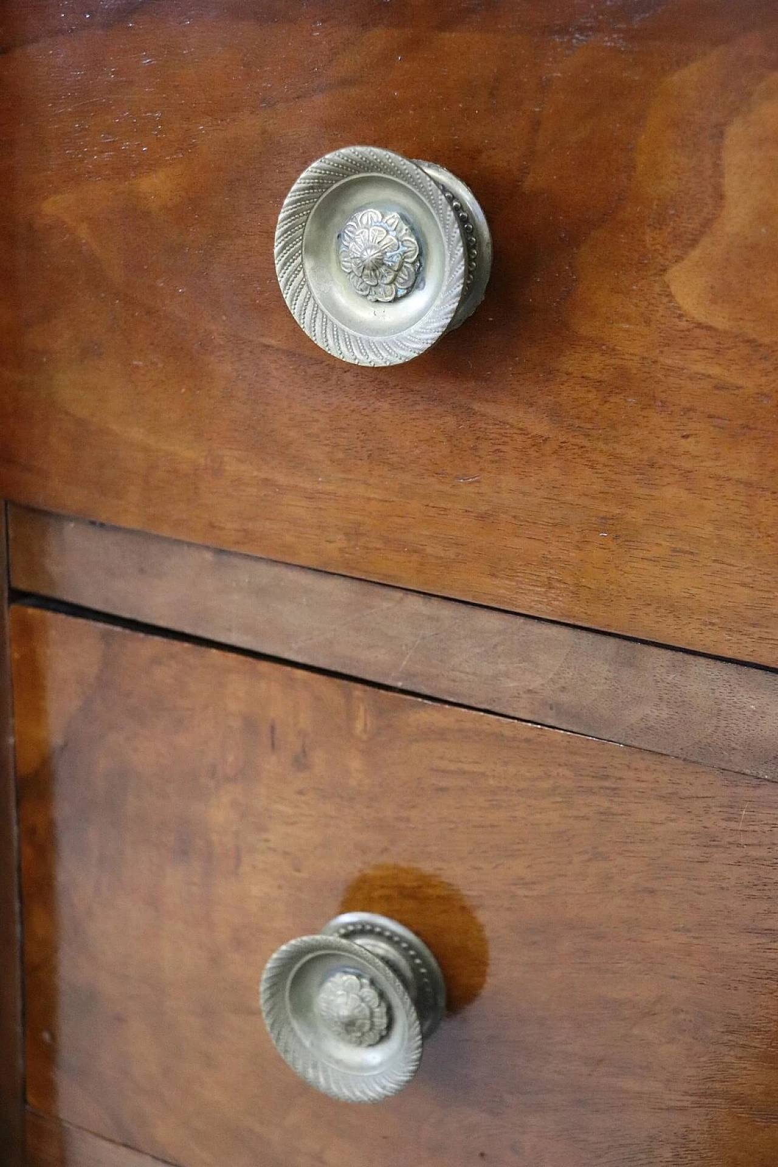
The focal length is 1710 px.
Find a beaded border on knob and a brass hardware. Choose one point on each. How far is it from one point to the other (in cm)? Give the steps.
Beaded border on knob: at (303, 291), depth ≈ 31.8 cm
Brass hardware: at (380, 253), depth ≈ 30.8 cm
Difference in the image plane ≈ 1.5 cm
Depth difference = 31.8 − 30.8 = 1.0 cm
Distance = √(difference in the image plane² + depth difference²) = √(1.5² + 1.0²) = 1.8 cm
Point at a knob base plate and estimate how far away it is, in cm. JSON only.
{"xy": [398, 960], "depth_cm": 35.4}
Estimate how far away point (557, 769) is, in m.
0.338
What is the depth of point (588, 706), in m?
0.332
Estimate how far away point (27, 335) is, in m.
0.365
